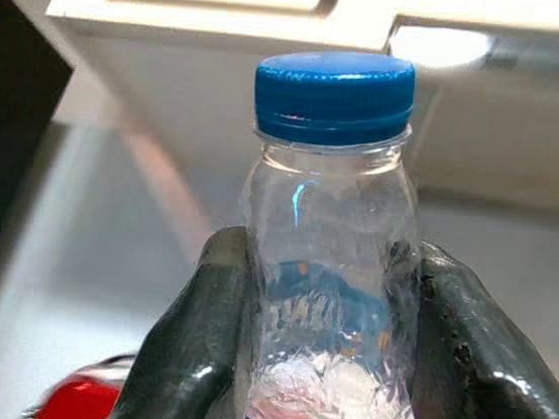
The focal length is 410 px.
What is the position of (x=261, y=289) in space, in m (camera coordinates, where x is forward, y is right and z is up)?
(0.080, -0.003, -0.016)

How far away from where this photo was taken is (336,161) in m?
0.069

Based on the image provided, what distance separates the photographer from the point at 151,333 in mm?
64

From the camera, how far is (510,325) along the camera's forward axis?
6.3cm

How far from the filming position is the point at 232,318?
0.063 meters

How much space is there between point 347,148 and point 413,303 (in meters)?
0.033

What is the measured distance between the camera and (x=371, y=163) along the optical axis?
0.233 ft

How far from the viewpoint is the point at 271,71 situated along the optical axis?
2.68 inches

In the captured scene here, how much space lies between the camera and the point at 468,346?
0.060 meters

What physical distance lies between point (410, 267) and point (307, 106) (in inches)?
1.42

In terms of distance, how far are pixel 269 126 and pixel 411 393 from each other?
58mm

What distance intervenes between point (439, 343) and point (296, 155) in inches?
1.56

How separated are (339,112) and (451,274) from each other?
0.035 metres

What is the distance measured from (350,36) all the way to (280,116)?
0.826 ft

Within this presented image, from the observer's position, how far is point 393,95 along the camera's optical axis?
2.57 inches

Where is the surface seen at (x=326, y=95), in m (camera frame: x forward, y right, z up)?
(0.063, 0.007, 0.018)

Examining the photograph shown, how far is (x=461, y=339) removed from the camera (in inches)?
2.43

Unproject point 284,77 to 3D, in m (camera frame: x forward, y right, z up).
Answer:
(0.066, 0.001, 0.021)
